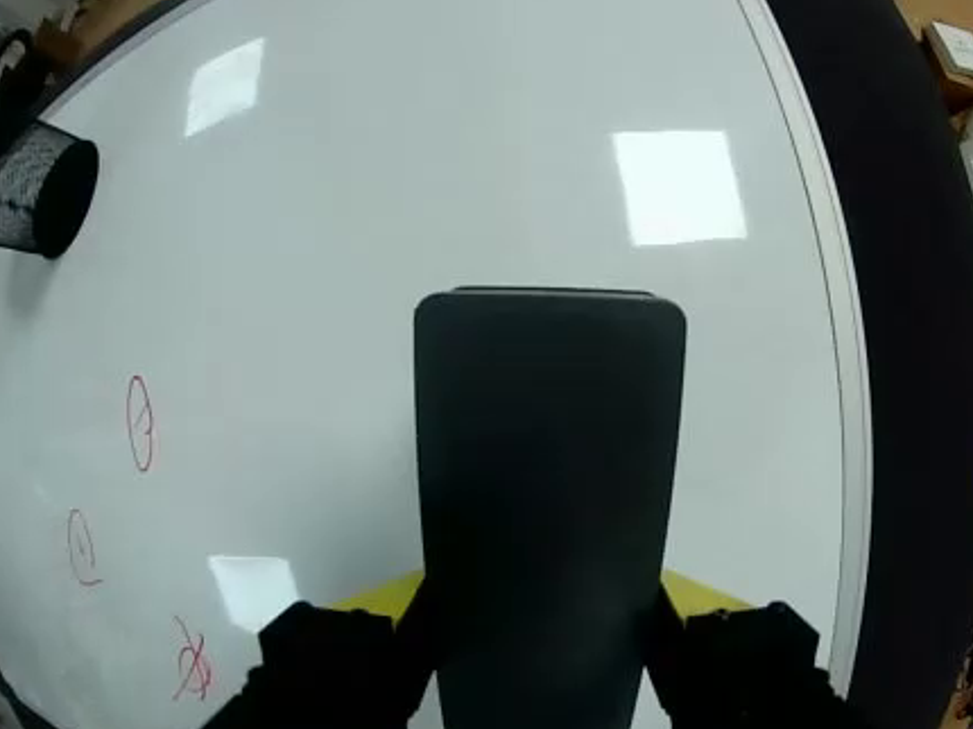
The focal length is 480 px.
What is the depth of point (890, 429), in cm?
17.5
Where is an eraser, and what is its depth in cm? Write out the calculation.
Position in the image: (546, 512)
Opposite edges: (422, 519), (668, 519)
Apparent span = 668 - 422 = 246 px
Physical span ≈ 5.0 cm
Distance = focal length · physical span / apparent span = 480 · 5.0 / 246 = 9.8 cm
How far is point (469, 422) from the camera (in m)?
0.09
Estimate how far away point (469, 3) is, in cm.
16.7
